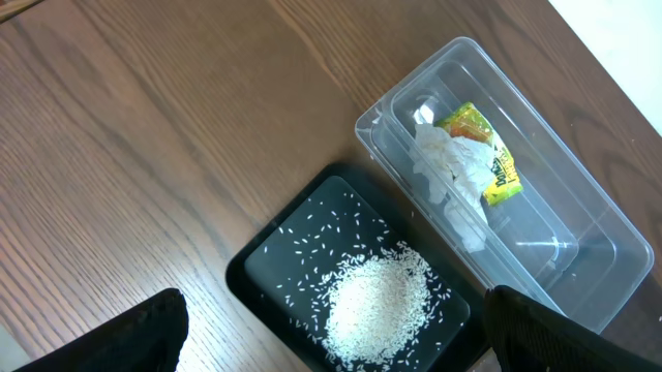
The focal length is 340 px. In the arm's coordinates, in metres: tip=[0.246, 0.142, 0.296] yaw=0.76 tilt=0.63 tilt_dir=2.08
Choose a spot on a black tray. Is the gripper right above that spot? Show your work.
Black tray: pixel (263, 270)
Where the gripper would land: (284, 253)
Error right in the image: about -0.024 m
Error up in the image: about -0.020 m
Image right, in the arm's axes = (cos(yaw), sin(yaw)) = (cos(0.76), sin(0.76)) = (0.725, 0.689)
Image up, in the arm's axes = (-sin(yaw), cos(yaw)) = (-0.689, 0.725)
Move = error right * image right + error up * image up = -0.024 * (0.725, 0.689) + (-0.020) * (-0.689, 0.725) = (-0.004, -0.031) m
New position = tip + move = (0.246, 0.142) + (-0.004, -0.031) = (0.242, 0.111) m
Length of the move = sqrt((-0.004)^2 + (-0.031)^2) = 0.031 m
Lined up (within 0.02 m)? 0.031 >= 0.02, so no
